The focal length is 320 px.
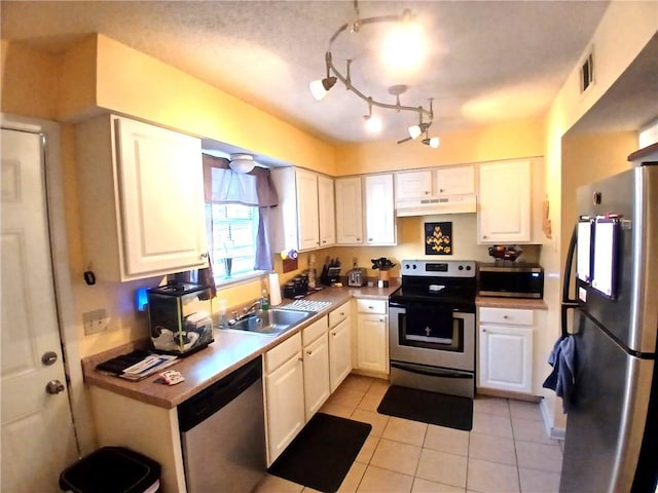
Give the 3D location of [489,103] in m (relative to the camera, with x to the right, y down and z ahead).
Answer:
(1.22, -1.08, 2.46)

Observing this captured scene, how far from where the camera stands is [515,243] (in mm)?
3074

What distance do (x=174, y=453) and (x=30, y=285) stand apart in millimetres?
1020

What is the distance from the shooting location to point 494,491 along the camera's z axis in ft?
6.30

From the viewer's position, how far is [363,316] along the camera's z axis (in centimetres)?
326

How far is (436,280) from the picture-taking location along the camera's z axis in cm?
333

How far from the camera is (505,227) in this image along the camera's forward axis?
3.00m

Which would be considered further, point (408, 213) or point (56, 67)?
point (408, 213)

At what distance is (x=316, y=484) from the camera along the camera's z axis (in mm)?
2016

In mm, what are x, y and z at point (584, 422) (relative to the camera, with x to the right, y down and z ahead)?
(1121, 774, 1426)

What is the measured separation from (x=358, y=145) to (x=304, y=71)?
178 centimetres

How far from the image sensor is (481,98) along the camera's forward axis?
234cm

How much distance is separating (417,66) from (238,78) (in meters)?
1.04

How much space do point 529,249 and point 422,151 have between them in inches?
56.2

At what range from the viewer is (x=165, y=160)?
5.64ft

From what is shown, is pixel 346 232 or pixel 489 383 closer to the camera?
pixel 489 383

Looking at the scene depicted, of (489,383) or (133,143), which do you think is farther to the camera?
(489,383)

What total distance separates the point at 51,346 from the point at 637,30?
108 inches

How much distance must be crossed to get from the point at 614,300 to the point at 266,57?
185cm

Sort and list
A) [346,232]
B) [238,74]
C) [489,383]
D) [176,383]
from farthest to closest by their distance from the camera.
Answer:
[346,232] → [489,383] → [238,74] → [176,383]

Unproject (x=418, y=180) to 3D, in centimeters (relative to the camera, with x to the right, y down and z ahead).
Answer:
(92, -68, 332)

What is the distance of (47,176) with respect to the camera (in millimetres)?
1560

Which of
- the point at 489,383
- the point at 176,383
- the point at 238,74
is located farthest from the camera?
the point at 489,383
